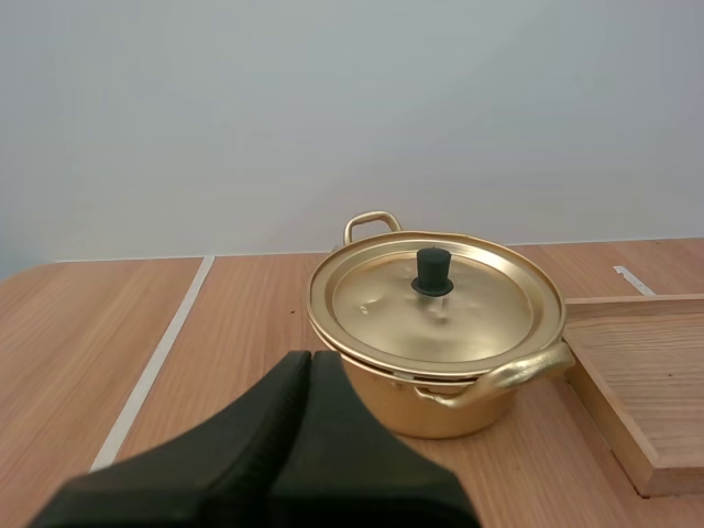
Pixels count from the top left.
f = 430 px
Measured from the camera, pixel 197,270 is 46.8 centimeters away.
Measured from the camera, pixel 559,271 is 44.9 centimeters away.
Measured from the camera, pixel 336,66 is 39.9 centimeters away.
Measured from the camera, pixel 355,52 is 39.4 centimeters away.
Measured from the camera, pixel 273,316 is 39.1 centimeters away.
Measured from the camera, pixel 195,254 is 49.4 centimeters away.
